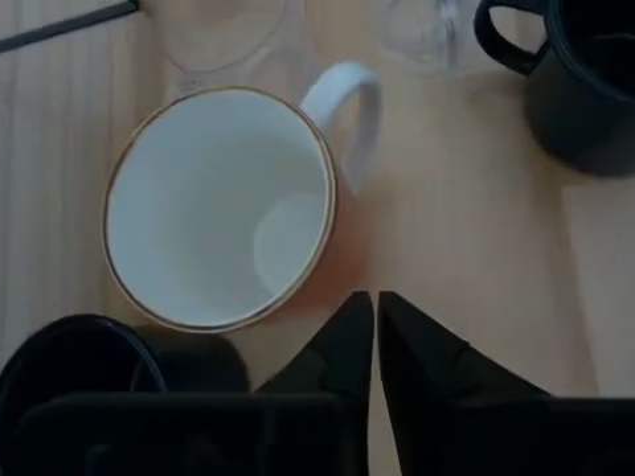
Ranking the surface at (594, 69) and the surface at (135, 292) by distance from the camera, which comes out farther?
surface at (594, 69)

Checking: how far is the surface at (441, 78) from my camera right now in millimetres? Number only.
263

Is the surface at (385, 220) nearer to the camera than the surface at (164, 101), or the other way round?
surface at (385, 220)

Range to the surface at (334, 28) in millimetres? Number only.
290

